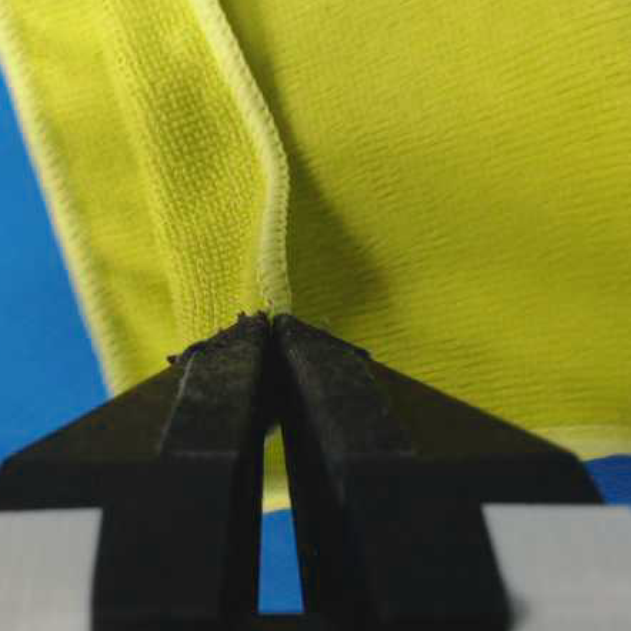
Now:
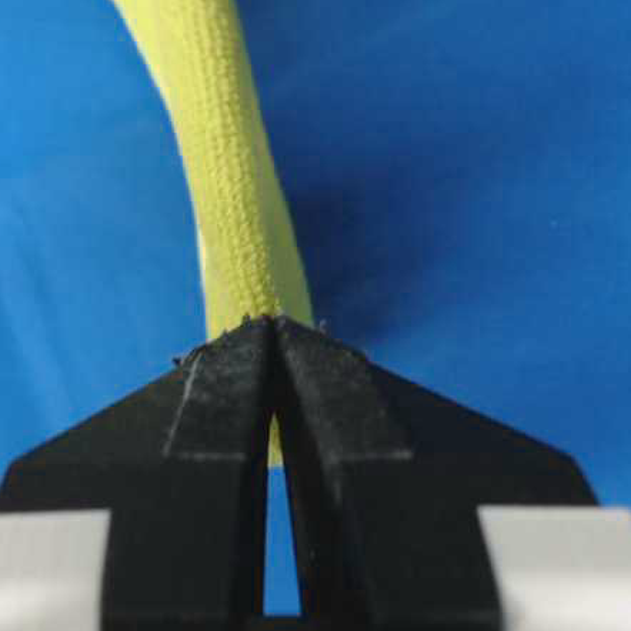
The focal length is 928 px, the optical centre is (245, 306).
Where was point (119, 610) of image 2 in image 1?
on the gripper
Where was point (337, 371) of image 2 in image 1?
on the gripper
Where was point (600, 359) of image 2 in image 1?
out of view
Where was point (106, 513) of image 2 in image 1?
on the gripper
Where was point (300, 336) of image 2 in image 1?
on the gripper
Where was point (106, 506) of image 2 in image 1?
on the gripper
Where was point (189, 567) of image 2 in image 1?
on the gripper
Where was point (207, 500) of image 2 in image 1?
on the gripper
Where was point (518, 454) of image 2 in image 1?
on the gripper
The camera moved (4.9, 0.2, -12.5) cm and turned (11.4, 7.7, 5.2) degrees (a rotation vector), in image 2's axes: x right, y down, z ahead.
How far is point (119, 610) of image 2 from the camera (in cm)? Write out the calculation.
In image 1: it moves with the camera, so can't triangulate
Estimated depth ≈ 7.6 cm
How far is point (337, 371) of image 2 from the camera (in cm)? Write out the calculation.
In image 1: it moves with the camera, so can't triangulate
Estimated depth ≈ 12.0 cm
